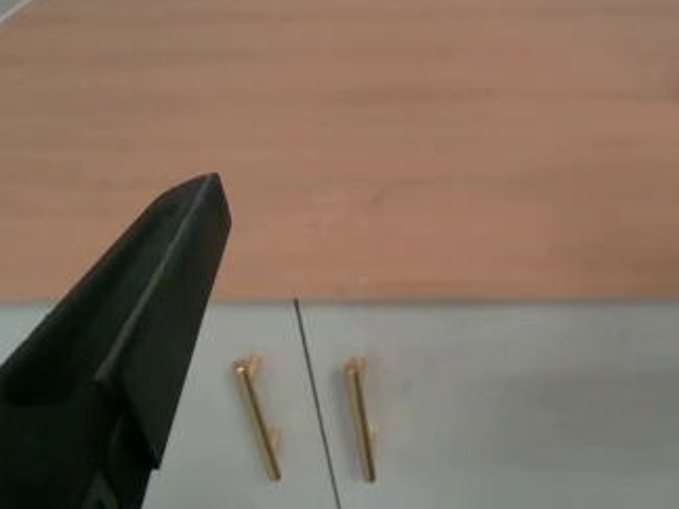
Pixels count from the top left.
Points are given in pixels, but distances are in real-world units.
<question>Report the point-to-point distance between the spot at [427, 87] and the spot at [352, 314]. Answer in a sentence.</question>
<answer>The straight-line distance between the spot at [427, 87] and the spot at [352, 314] is 278 millimeters.</answer>
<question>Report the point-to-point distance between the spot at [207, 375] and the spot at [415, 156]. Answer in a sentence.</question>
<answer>The straight-line distance between the spot at [207, 375] and the spot at [415, 156] is 239 millimeters.</answer>
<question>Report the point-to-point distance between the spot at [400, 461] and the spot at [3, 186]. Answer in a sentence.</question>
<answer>The straight-line distance between the spot at [400, 461] and the spot at [3, 186] is 406 millimeters.</answer>
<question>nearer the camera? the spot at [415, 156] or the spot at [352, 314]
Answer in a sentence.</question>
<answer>Of the two, the spot at [415, 156] and the spot at [352, 314], the one nearest the camera is the spot at [352, 314].</answer>
